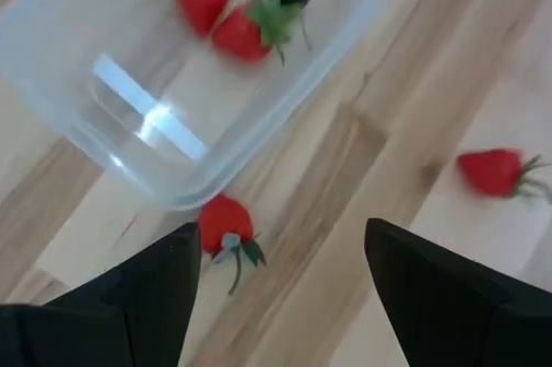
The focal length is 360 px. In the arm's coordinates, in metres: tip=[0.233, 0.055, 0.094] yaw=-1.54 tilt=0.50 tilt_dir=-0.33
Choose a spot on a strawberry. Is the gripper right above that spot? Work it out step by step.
Strawberry: at (225, 224)
Where the gripper would land: (240, 228)
Gap right in the image ≈ -0.008 m
Gap up in the image ≈ 0.002 m
Image right, in the arm's axes = (cos(yaw), sin(yaw)) = (cos(-1.54), sin(-1.54)) = (0.031, -1.000)
Image up, in the arm's axes = (-sin(yaw), cos(yaw)) = (1.000, 0.031)
Move = gap right · image right + gap up · image up = -0.008 · (0.031, -1.000) + 0.002 · (1.000, 0.031) = (0.002, 0.008) m
New position = tip + move = (0.233, 0.055) + (0.002, 0.008) = (0.235, 0.063) m
Length of the move = √(0.002² + 0.008²) = 0.008 m
Lined up (within 0.02 m)? 0.008 < 0.02, so yes
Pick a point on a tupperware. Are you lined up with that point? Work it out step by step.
Tupperware: at (61, 73)
Where the gripper would land: (240, 228)
Gap right in the image ≈ -0.100 m
Gap up in the image ≈ 0.088 m
Image right, in the arm's axes = (cos(yaw), sin(yaw)) = (cos(-1.54), sin(-1.54)) = (0.031, -1.000)
Image up, in the arm's axes = (-sin(yaw), cos(yaw)) = (1.000, 0.031)
Move = gap right · image right + gap up · image up = -0.100 · (0.031, -1.000) + 0.088 · (1.000, 0.031) = (0.085, 0.103) m
New position = tip + move = (0.233, 0.055) + (0.085, 0.103) = (0.318, 0.158) m
Length of the move = √(0.085² + 0.103²) = 0.134 m
Lined up (within 0.02 m)? 0.134 ≥ 0.02, so no
